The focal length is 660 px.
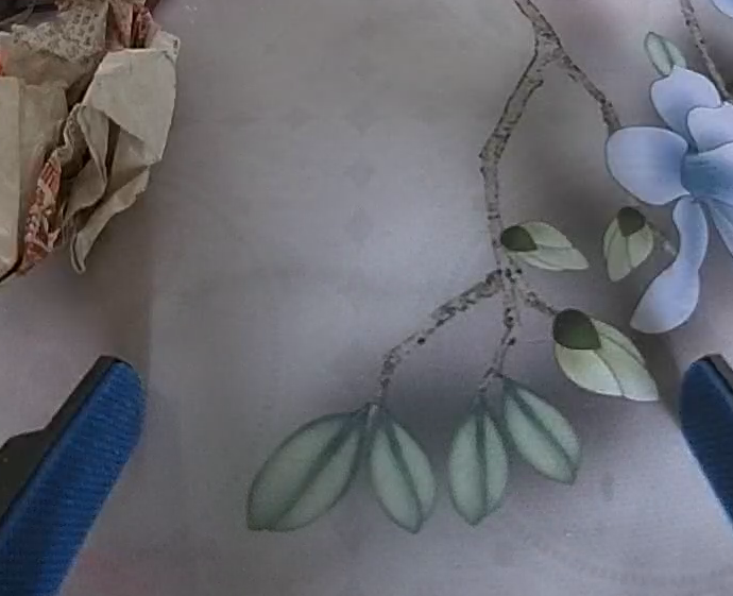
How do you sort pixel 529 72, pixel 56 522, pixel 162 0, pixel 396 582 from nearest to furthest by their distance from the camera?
1. pixel 56 522
2. pixel 396 582
3. pixel 529 72
4. pixel 162 0

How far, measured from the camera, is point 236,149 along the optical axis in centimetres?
14.6

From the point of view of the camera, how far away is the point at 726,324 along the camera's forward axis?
11.9 cm

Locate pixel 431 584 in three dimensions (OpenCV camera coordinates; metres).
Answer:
(0.010, 0.049, 0.104)

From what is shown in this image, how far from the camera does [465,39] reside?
158mm

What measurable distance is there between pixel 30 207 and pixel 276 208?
5.2cm

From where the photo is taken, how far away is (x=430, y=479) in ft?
0.367

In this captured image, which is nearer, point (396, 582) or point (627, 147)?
point (396, 582)

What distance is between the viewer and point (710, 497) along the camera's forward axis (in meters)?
0.105

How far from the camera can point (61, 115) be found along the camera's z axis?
0.109m

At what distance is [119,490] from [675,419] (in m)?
0.104

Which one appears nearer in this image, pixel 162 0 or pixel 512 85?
pixel 512 85

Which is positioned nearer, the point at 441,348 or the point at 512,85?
the point at 441,348

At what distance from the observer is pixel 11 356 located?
4.94 inches

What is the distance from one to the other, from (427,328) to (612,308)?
0.037 meters

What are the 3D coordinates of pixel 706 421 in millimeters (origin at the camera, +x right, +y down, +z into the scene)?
(55, 22, 96)

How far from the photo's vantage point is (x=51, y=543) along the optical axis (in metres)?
0.080

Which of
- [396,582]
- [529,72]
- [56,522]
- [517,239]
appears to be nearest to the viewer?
[56,522]

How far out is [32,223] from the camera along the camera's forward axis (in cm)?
10.9

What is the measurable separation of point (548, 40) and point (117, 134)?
0.110m

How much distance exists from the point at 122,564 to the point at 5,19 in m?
0.169

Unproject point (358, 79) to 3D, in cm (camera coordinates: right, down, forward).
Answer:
(-0.2, -5.3, 15.3)

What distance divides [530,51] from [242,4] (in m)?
0.082
